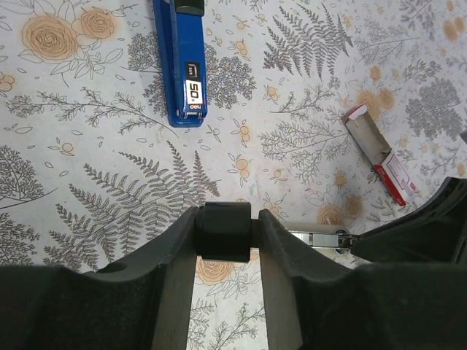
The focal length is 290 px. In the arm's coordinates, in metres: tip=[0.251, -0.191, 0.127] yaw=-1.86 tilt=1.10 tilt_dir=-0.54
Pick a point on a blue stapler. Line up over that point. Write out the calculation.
Blue stapler: at (182, 66)
Where the gripper would land: (227, 214)
Gap right in the picture: about -0.008 m
Gap up in the picture: about 0.124 m
Picture right, in the arm's axes = (cos(yaw), sin(yaw)) = (cos(-1.86), sin(-1.86)) = (-0.285, -0.958)
Picture up, in the arm's axes = (-sin(yaw), cos(yaw)) = (0.958, -0.285)
Move = gap right * picture right + gap up * picture up = -0.008 * (-0.285, -0.958) + 0.124 * (0.958, -0.285) = (0.121, -0.028) m
Target = tip + move = (0.251, -0.191) + (0.121, -0.028) = (0.372, -0.219) m
Length of the move = sqrt(0.121^2 + (-0.028)^2) = 0.124 m
Lined up to begin with (within 0.02 m)? 0.124 >= 0.02, so no
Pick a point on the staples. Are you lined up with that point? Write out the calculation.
Staples: at (379, 153)
Where the gripper would land: (227, 214)
Gap right in the picture: about 0.268 m
Gap up in the picture: about 0.089 m
Picture right, in the arm's axes = (cos(yaw), sin(yaw)) = (cos(-1.86), sin(-1.86)) = (-0.285, -0.958)
Picture up, in the arm's axes = (-sin(yaw), cos(yaw)) = (0.958, -0.285)
Move = gap right * picture right + gap up * picture up = 0.268 * (-0.285, -0.958) + 0.089 * (0.958, -0.285) = (0.009, -0.282) m
Target = tip + move = (0.251, -0.191) + (0.009, -0.282) = (0.260, -0.473) m
Length of the move = sqrt(0.009^2 + (-0.282)^2) = 0.282 m
Lined up (within 0.02 m)? 0.282 >= 0.02, so no
